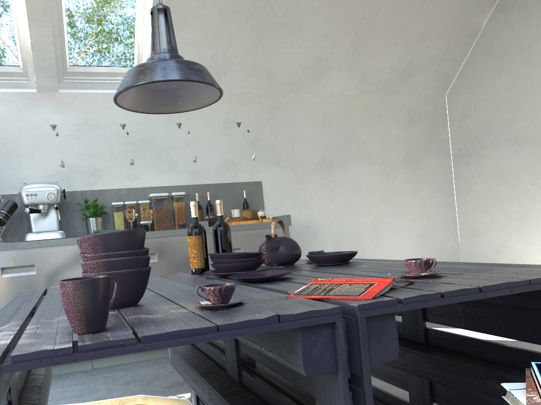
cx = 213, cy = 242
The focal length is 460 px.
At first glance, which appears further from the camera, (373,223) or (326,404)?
(373,223)

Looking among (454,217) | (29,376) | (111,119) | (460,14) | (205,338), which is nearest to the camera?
(205,338)

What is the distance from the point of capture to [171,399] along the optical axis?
1.46 feet

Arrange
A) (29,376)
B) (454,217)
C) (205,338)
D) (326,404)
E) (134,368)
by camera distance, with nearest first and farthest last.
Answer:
1. (205,338)
2. (326,404)
3. (29,376)
4. (134,368)
5. (454,217)

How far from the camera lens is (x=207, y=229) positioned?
3.87 meters

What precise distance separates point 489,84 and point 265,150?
2.45 metres

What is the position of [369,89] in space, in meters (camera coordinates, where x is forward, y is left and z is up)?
(4.99, -1.70, 1.64)

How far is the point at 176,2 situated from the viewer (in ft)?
12.5

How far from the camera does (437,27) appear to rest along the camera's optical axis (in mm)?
4641

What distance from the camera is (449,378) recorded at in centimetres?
165

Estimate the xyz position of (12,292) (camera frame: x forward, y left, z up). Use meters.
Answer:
(3.44, 1.50, -0.38)

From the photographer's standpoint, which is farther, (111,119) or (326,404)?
(111,119)

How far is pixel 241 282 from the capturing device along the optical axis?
167 centimetres

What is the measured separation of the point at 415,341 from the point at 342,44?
3503 mm

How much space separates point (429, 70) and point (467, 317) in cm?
422

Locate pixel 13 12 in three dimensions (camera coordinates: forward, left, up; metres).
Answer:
(3.67, 1.57, 1.83)

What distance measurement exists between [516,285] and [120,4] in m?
3.75

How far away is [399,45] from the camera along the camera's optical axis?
15.3ft

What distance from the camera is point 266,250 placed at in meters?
2.17

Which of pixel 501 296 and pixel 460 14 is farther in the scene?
pixel 460 14

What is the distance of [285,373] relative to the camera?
128 cm

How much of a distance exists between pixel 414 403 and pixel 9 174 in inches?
138

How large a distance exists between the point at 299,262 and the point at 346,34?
120 inches
